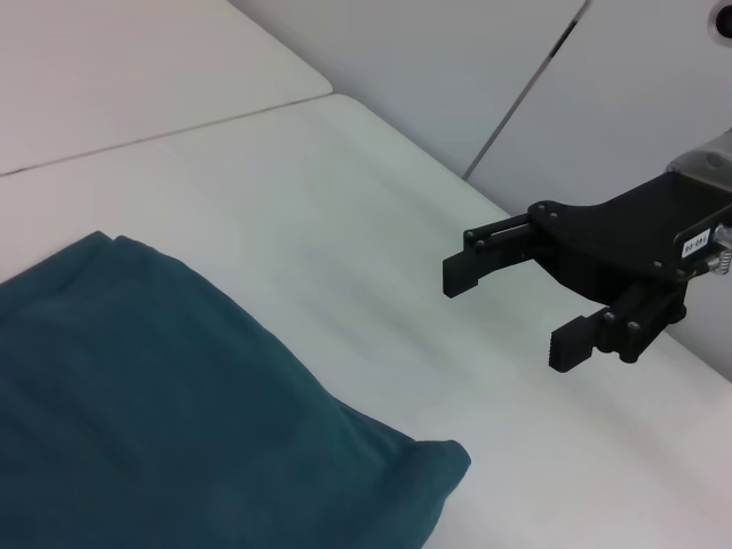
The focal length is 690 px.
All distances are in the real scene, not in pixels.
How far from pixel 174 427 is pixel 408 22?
578 mm

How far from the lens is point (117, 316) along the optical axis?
391mm

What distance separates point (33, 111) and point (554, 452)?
1.449 ft

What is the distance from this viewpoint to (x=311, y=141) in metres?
0.689

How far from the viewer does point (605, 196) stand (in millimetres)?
754

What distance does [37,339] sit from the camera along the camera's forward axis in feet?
1.161

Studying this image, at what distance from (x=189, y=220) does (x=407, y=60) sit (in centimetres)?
41.0

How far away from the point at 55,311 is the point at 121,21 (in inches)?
15.93

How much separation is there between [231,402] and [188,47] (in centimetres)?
45.0

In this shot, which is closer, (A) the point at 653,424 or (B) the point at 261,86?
(A) the point at 653,424

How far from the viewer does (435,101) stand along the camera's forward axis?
2.629 feet

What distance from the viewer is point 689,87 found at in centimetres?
68.0

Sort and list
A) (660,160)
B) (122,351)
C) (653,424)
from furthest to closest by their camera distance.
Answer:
(660,160) > (653,424) > (122,351)

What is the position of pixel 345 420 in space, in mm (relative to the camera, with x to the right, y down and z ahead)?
(-7, 85, 417)

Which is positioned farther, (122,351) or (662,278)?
(122,351)

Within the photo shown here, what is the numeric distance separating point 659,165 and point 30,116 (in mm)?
581

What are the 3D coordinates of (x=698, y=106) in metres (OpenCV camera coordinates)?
(0.330, -0.168, 0.683)

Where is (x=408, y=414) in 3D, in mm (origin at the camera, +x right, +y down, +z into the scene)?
(33, 88, 455)

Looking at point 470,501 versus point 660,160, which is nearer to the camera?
point 470,501

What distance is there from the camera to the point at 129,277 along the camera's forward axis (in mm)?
417

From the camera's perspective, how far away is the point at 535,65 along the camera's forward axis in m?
0.738

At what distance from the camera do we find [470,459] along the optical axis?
1.478ft

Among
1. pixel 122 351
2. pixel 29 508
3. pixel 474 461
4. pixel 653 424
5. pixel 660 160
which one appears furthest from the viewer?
pixel 660 160
